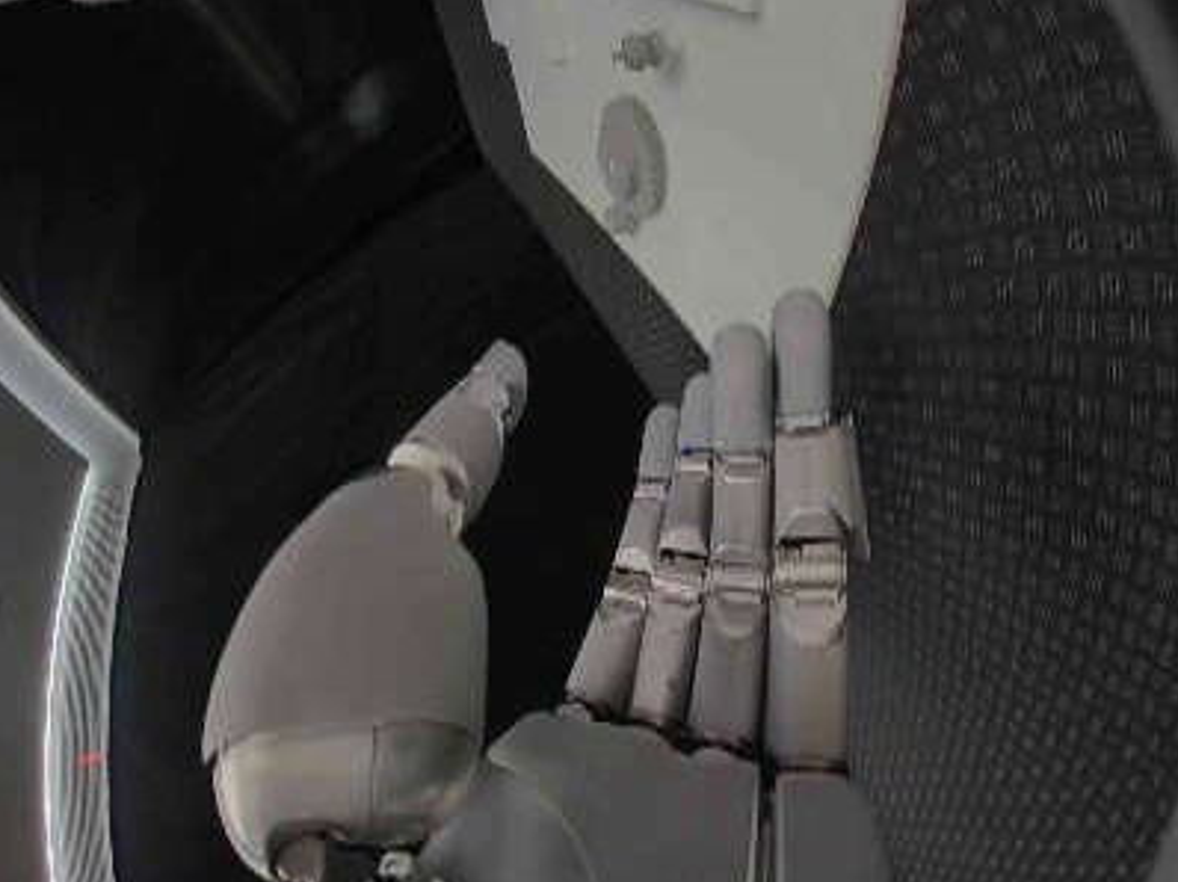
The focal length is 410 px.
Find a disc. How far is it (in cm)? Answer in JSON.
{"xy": [628, 158], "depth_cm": 19.0}
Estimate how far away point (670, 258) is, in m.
0.229
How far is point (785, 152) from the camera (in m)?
0.113
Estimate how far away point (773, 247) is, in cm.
14.3
